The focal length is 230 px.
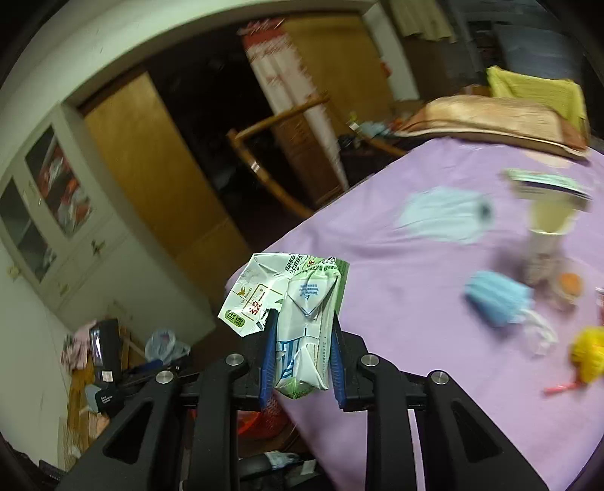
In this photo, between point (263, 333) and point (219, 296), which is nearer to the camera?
point (263, 333)

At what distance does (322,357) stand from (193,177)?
162.6 centimetres

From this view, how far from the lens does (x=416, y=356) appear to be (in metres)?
0.179

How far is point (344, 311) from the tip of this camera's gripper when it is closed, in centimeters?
12.9

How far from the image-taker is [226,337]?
135.5 cm

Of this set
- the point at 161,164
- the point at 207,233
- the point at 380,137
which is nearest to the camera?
the point at 161,164

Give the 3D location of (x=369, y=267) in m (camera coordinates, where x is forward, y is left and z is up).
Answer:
(0.284, -0.082, -0.012)

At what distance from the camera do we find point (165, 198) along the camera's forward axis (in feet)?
4.414

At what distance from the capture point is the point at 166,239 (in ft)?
4.744

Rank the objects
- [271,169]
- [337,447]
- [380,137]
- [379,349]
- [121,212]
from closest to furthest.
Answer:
[337,447], [379,349], [121,212], [380,137], [271,169]

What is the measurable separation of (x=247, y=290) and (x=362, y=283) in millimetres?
164

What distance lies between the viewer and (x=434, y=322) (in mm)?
196

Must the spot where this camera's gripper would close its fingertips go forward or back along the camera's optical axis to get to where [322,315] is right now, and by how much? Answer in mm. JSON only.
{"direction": "back", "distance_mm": 23}

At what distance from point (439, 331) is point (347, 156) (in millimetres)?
1866

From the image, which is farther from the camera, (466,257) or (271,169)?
(271,169)

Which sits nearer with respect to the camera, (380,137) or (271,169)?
(380,137)

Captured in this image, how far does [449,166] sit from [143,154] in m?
1.634

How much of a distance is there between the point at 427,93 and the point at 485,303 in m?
2.488

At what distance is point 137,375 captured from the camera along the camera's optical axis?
20.5cm

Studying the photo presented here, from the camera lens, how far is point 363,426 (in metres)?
0.145

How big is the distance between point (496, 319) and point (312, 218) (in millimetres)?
330

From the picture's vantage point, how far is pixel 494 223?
240 mm

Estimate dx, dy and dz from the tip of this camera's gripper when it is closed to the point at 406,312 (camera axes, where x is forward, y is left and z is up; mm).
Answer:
(89, -104, -20)

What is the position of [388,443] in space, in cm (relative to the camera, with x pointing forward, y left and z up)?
(4.1, -2.1, -4.6)

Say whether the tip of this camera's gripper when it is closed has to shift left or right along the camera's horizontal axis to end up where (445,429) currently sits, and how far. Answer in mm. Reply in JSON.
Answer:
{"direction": "right", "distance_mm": 38}

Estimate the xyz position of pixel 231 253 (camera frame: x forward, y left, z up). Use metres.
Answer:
(1.745, 0.561, 0.029)

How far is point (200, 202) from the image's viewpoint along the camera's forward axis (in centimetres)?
149.0
